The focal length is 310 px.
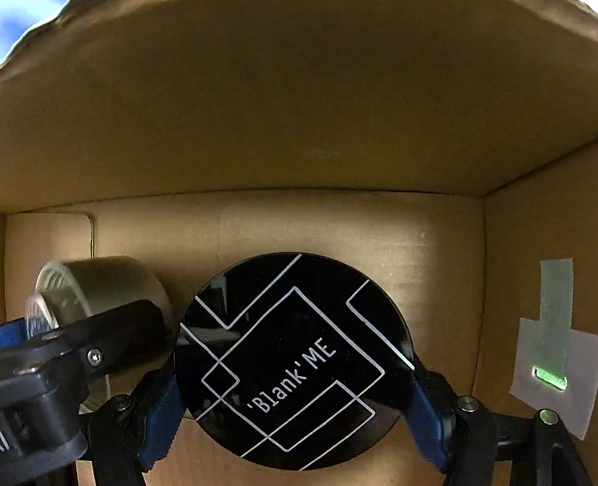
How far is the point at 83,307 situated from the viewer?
0.302ft

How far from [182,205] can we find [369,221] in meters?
0.084

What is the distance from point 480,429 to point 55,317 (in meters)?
0.145

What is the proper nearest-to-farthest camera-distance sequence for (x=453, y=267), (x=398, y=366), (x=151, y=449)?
(x=151, y=449) < (x=398, y=366) < (x=453, y=267)

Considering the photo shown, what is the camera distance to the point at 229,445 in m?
0.086

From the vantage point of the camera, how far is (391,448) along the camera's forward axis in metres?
0.115

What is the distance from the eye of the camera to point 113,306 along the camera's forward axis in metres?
0.098

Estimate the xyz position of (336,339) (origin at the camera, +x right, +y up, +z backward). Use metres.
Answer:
(0.011, -0.028, -0.084)

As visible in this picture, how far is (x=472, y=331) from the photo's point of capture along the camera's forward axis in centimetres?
11.5

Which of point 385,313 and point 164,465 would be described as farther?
point 164,465

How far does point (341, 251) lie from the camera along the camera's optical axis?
0.124m

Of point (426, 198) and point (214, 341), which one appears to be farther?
point (426, 198)

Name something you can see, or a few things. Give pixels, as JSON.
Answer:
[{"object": "cup", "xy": [98, 291]}]

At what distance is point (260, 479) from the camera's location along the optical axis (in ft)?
0.408

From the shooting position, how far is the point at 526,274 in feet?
0.286

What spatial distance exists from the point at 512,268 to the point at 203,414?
0.407ft

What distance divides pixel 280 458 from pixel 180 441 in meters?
0.083

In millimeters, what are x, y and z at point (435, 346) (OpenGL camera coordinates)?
(59, -44, -117)
